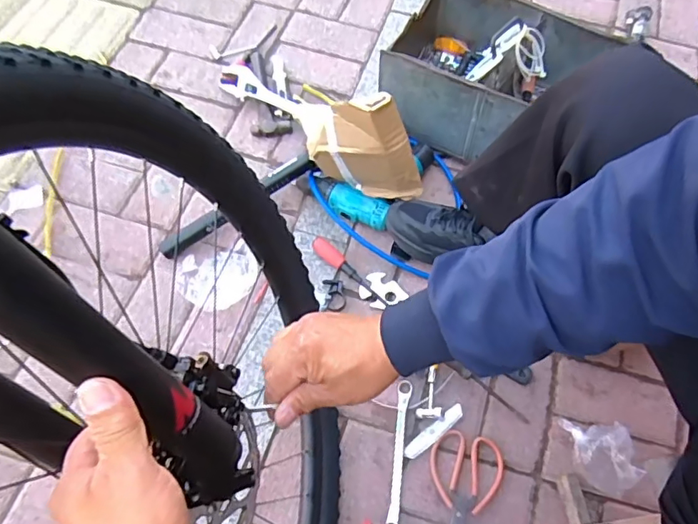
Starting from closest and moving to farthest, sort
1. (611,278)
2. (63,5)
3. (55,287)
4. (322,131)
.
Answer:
(55,287), (611,278), (322,131), (63,5)

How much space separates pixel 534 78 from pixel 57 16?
0.97 meters

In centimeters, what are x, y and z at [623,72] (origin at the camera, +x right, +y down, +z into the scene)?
(23.0, -15.8, 41.4)

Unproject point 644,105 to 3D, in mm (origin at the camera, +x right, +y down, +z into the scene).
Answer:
(242, -128, 403)

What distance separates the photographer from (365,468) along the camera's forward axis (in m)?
0.77

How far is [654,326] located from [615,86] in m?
0.20

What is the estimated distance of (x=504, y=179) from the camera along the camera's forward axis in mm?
591

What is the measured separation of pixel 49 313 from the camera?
0.952 feet

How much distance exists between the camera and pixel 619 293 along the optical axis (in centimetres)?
33.4

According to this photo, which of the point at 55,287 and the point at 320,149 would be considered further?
the point at 320,149

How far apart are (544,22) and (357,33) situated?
40.6 cm

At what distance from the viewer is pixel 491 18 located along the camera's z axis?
101.2 cm

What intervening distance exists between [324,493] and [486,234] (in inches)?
16.83

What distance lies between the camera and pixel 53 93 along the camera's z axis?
37.6cm

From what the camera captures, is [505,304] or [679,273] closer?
[679,273]

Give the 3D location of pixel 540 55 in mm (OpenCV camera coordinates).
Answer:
(360, -385, 946)

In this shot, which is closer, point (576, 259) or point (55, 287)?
point (55, 287)

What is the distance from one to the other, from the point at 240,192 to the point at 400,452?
1.446 ft

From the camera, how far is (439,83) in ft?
2.80

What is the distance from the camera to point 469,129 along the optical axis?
0.91 metres

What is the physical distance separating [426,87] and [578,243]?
1.954 ft

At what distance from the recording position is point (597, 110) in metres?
0.41

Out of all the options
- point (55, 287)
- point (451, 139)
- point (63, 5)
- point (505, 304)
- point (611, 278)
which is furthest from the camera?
point (63, 5)
